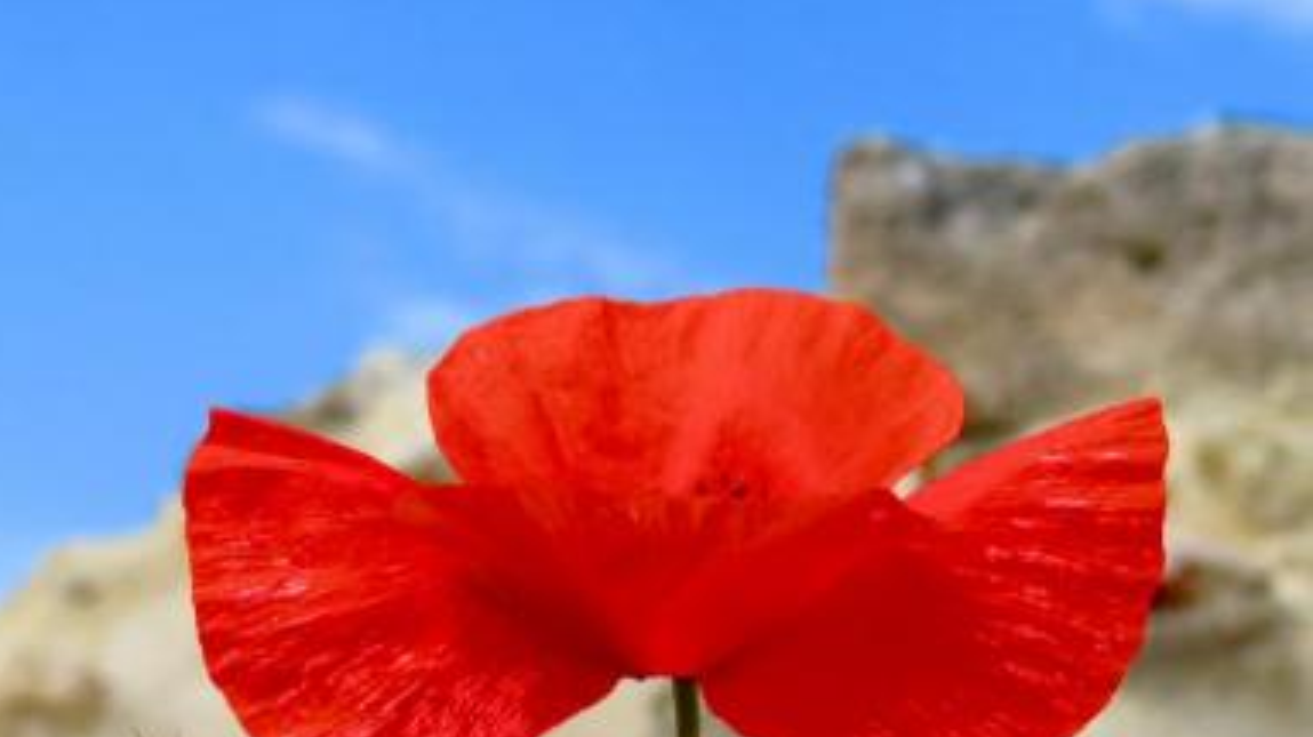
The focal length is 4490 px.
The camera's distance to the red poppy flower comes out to 33.2 centimetres.
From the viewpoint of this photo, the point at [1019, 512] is 34.3 centimetres away.
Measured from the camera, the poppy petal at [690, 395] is 33.9 centimetres away.
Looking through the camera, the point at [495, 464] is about 33.6 centimetres away.
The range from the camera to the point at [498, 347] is 33.9 centimetres.
